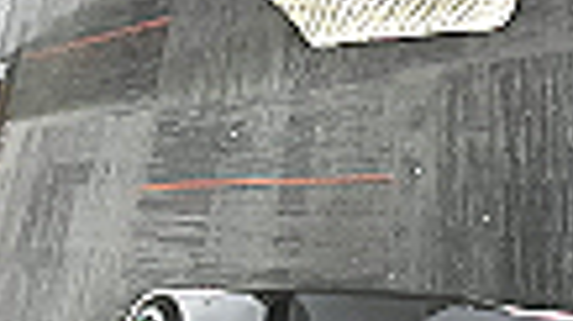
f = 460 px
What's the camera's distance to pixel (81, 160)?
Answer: Its depth is about 126.2 cm.
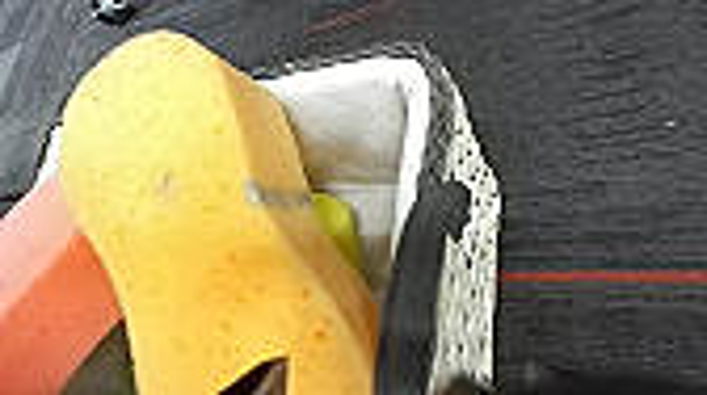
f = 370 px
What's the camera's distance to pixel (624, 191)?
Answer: Its depth is about 26.9 cm.
